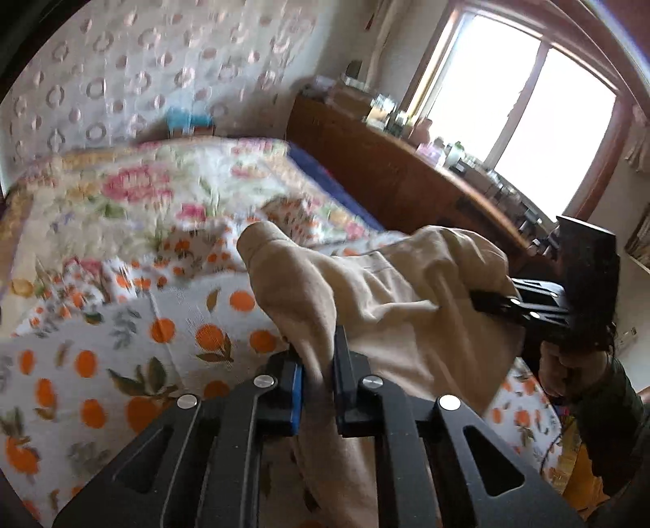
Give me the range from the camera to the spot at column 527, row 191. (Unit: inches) About 41.2 in.
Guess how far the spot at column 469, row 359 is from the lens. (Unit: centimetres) About 14.5 cm.
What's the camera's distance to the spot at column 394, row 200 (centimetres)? About 128.0 cm.
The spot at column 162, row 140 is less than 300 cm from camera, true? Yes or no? Yes.
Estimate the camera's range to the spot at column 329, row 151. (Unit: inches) About 59.1 in.
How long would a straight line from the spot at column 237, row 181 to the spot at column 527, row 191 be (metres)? About 1.537 m.
